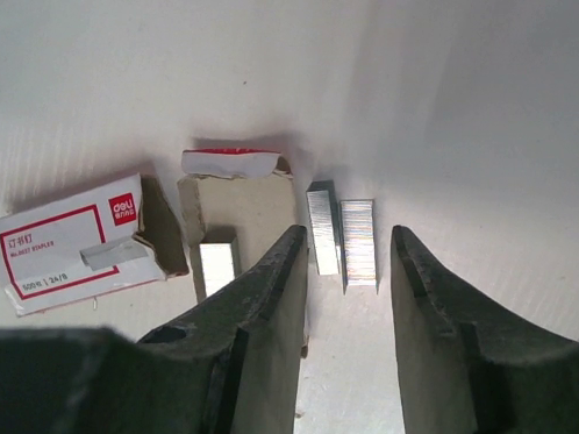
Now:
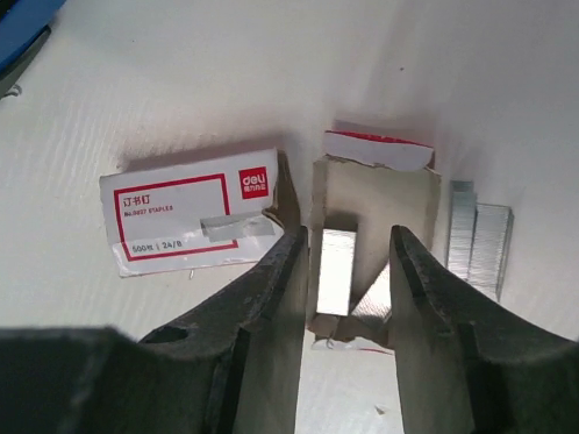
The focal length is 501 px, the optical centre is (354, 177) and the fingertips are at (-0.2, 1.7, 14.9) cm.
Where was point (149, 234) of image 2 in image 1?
[36, 271]
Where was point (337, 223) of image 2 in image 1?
[216, 236]
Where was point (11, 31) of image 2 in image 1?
out of view
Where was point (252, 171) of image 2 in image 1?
[120, 198]
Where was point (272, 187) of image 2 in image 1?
[138, 211]
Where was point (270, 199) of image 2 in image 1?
[137, 223]
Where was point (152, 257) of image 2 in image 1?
[43, 293]
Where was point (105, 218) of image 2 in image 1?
out of view
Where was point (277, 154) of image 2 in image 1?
[140, 179]
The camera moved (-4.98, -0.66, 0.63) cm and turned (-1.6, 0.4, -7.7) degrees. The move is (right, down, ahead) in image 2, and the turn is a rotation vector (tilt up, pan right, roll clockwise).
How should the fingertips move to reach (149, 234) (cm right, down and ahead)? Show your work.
Same point in image 1: (36, 271)
Lens distortion: small
Without the rotation = (36, 271) rotated by (1.6, -0.4, 7.7) degrees = (23, 213)
Disparity in x = 23 - 149 = -126 px
Pixels from centre = 23 - 354 = -331 px
Depth = (focal length · move right - pixels from centre · move ahead) / disparity = (501 · (-4.98) - (-331) · 0.63) / (-126) = (-2494.98 - (-208.53)) / (-126) = -2286.45 / (-126) = 18.1 cm
Right of the camera = (x - centre x) · depth / focal length = (149 - 354) · 18.1 / 501 = -7.4 cm
Down from the camera = (y - centre y) · depth / focal length = (234 - 177) · 18.1 / 501 = 2.1 cm
From the fingertips = (right, down, depth) - fingertips = (-7.4, 2.1, 18.1) - (-0.2, 1.7, 14.9) = (-7.2, 0.4, 3.2) cm
Is that point where the fingertips would close? no
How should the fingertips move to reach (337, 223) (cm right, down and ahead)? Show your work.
Same point in image 1: (216, 236)
Lens distortion: small
Without the rotation = (216, 236) rotated by (1.6, -0.4, 7.7) degrees = (207, 203)
Disparity in x = 207 - 337 = -130 px
Pixels from centre = 207 - 354 = -147 px
Depth = (focal length · move right - pixels from centre · move ahead) / disparity = (501 · (-4.98) - (-147) · 0.63) / (-130) = (-2494.98 - (-92.61)) / (-130) = -2402.37 / (-130) = 18.5 cm
Right of the camera = (x - centre x) · depth / focal length = (337 - 354) · 18.5 / 501 = -0.6 cm
Down from the camera = (y - centre y) · depth / focal length = (223 - 177) · 18.5 / 501 = 1.7 cm
From the fingertips = (right, down, depth) - fingertips = (-0.6, 1.7, 18.5) - (-0.2, 1.7, 14.9) = (-0.4, 0.0, 3.6) cm
Is that point where the fingertips would close? no
